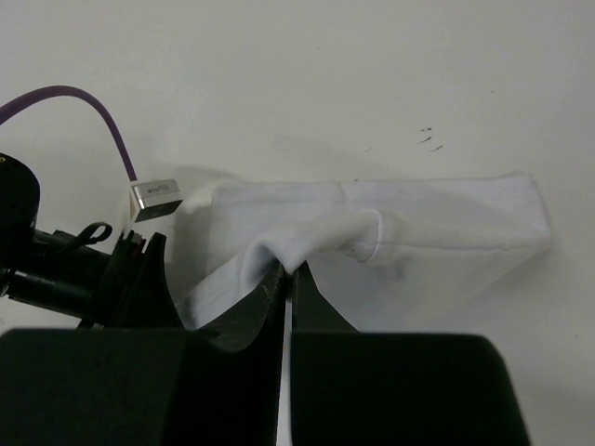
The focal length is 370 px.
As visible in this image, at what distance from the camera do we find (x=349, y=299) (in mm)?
337

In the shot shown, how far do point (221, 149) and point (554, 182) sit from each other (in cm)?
32.9

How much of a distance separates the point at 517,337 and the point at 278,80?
34.6 centimetres

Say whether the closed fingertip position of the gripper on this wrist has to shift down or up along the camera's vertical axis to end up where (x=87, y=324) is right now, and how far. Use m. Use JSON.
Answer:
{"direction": "down", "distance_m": 0.060}

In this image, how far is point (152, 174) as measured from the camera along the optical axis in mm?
419

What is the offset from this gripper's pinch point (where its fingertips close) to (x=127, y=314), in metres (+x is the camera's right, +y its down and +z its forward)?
(-0.131, 0.053, 0.129)

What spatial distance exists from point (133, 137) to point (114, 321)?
251mm

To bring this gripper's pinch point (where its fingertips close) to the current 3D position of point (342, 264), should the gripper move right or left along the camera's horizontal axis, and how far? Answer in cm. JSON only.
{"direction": "right", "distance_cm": 4.0}

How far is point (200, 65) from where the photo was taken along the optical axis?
1.441 ft

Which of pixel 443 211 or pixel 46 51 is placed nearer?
pixel 443 211

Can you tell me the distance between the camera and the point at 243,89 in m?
0.417

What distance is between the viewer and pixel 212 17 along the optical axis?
1.483ft

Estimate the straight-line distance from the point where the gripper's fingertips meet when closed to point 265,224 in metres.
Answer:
0.223

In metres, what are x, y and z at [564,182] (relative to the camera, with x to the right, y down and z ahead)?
(0.229, -0.034, 0.319)

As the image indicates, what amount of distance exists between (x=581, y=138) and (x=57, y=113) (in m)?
0.597

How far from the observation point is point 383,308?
33.0cm

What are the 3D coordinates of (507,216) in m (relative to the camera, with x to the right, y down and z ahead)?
(0.179, -0.004, 0.323)

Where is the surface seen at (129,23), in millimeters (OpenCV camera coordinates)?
(-235, -263, 482)

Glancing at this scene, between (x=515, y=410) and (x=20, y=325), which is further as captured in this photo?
(x=20, y=325)

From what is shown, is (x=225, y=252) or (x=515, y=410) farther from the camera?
(x=225, y=252)

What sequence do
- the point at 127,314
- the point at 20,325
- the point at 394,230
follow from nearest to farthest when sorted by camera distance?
the point at 127,314 < the point at 394,230 < the point at 20,325

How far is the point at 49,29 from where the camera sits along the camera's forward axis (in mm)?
514

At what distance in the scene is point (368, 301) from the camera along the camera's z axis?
13.11 inches

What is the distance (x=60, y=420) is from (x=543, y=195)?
1.227 ft

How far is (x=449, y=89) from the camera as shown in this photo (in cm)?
36.3

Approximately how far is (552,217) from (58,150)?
1.824 ft

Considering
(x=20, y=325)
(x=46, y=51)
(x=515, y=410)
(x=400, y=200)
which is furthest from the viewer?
(x=46, y=51)
